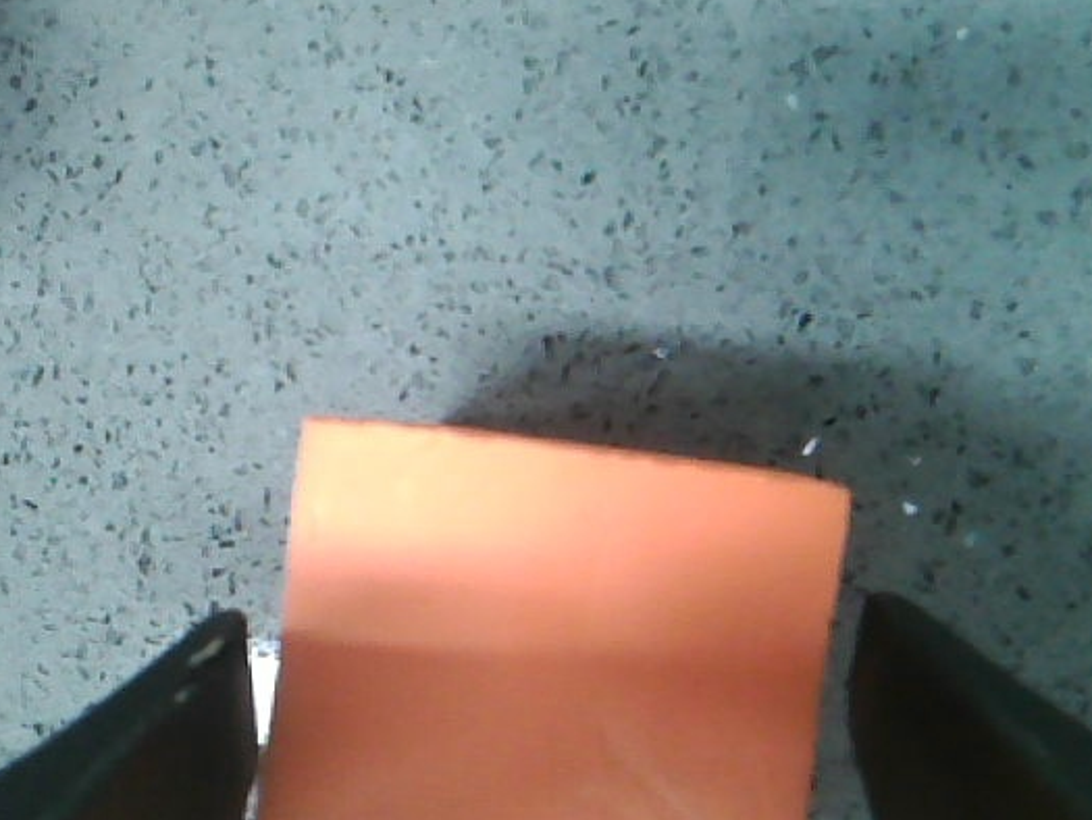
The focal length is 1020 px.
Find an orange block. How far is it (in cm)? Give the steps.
Pixel: (550, 694)
Edges: (284, 667), (813, 729)
Size in pixels = sqrt((813 - 284)**2 + (729 - 667)**2) = 533 px
Real size ~ 5.6 cm
Distance from the camera = focal length * real size / size in pixels = 1020 * 5.6 / 533 = 10.7 cm
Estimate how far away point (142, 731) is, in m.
0.086
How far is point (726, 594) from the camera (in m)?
0.106
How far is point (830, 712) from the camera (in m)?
0.162
